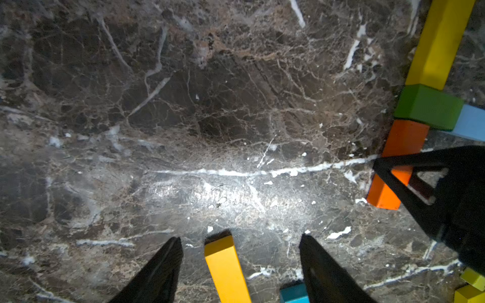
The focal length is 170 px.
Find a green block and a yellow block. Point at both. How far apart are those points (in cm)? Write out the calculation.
Green block: at (425, 105), depth ≈ 16.4 cm
Yellow block: at (219, 250), depth ≈ 16.0 cm
Difference in the image plane ≈ 23.7 cm
Depth difference = 16.4 - 16.0 = 0.4 cm
Straight-line distance = √(difference in the image plane² + depth difference²) = √(23.7² + 0.4²) = 23.7 cm
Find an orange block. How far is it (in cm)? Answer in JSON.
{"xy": [408, 133], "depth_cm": 16.8}
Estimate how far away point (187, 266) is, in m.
0.174
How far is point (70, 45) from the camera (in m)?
0.123
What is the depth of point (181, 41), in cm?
13.4
